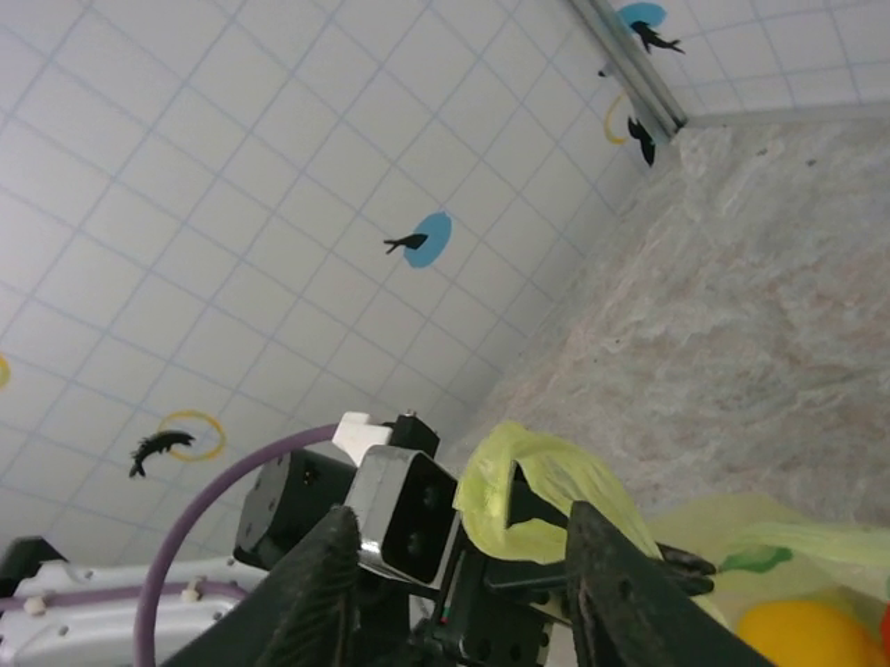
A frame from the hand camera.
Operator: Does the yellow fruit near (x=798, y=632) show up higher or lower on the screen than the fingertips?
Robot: Lower
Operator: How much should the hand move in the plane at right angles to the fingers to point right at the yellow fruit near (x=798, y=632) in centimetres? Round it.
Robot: Right: 22 centimeters, down: 25 centimeters
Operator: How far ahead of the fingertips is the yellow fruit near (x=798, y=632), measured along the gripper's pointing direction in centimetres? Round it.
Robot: 16 centimeters
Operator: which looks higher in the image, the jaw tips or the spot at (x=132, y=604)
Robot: The jaw tips
